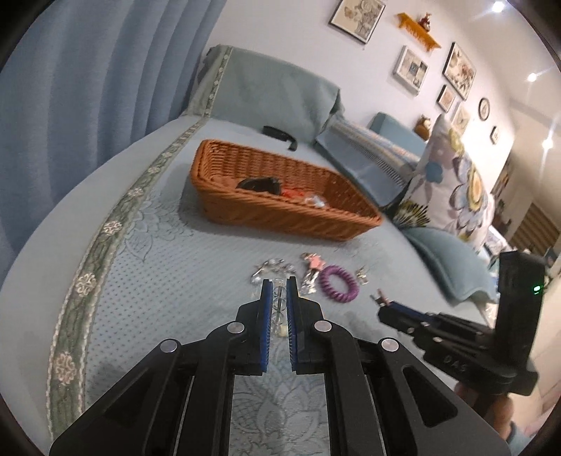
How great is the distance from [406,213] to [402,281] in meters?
0.306

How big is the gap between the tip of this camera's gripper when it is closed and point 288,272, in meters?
0.115

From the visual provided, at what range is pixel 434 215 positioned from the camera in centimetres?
50.9

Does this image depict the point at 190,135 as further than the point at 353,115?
No

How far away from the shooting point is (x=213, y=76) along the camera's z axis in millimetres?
887

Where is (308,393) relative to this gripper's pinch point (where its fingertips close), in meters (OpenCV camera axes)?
(0.023, 0.097, 0.007)

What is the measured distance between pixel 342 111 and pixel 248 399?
4.780 feet

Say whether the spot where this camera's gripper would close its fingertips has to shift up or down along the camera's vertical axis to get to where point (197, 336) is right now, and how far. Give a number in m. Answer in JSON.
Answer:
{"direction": "down", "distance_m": 0.049}

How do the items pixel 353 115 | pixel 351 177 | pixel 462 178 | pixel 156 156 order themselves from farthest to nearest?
pixel 353 115, pixel 351 177, pixel 462 178, pixel 156 156

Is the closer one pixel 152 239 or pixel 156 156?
pixel 152 239

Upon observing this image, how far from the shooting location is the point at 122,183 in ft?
0.885

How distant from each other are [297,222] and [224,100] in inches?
39.77

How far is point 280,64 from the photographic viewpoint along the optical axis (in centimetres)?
93.6

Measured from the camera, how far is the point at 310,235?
0.317 m

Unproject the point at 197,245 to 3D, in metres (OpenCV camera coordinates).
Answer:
(-0.093, 0.015, 0.227)

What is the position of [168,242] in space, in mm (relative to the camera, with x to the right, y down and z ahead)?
(-124, 13, 214)

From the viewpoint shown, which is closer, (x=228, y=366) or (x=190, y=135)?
(x=228, y=366)

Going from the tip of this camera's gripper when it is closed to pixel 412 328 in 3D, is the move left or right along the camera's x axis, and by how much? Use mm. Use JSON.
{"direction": "right", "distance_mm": 111}

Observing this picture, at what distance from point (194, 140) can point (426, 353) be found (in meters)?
0.645

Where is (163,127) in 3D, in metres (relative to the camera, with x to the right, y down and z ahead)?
(-0.418, -0.373, 0.623)

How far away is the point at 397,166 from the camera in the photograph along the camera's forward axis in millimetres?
643

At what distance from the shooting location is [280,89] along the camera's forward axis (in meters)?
1.004

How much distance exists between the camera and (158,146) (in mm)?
433

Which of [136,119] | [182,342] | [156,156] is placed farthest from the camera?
[136,119]

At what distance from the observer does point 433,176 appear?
481 mm

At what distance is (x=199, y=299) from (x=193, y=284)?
1.7 centimetres

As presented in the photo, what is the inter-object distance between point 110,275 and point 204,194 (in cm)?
13.1
